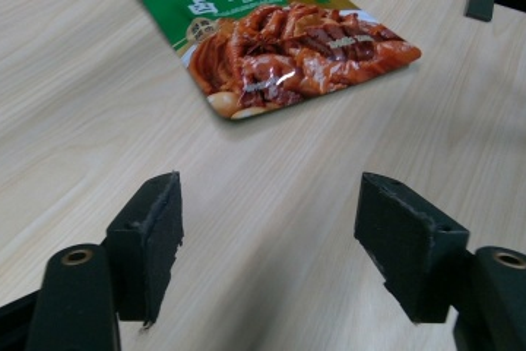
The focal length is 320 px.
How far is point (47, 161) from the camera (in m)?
0.175
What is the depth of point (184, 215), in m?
0.160
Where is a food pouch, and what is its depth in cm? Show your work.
Location: (271, 53)
Opposite edges: (181, 59), (415, 59)
Size in the image = 415 - 181 = 234 px
Physical size ≈ 16.8 cm
Distance from the camera = focal length × physical size / size in the image = 320 × 16.8 / 234 = 23.0 cm
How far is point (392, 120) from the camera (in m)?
0.202
